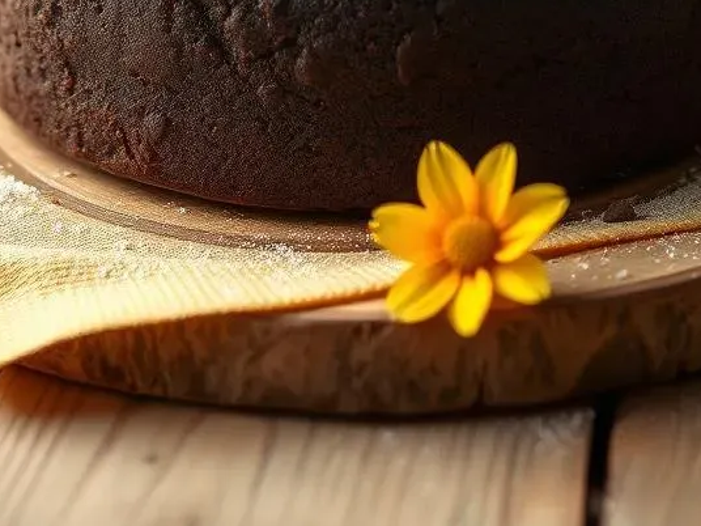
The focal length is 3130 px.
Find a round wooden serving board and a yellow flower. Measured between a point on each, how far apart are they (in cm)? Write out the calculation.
Round wooden serving board: at (361, 339), depth ≈ 61.7 cm
Yellow flower: at (467, 237), depth ≈ 62.0 cm
Offset across the image ≈ 2.9 cm
Depth offset = 62.0 − 61.7 = 0.3 cm
Total distance = √(offset across the image² + depth offset²) = √(2.9² + 0.3²) = 2.9 cm
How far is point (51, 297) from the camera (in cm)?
63.4
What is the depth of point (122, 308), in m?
0.623
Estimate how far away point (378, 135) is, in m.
0.664
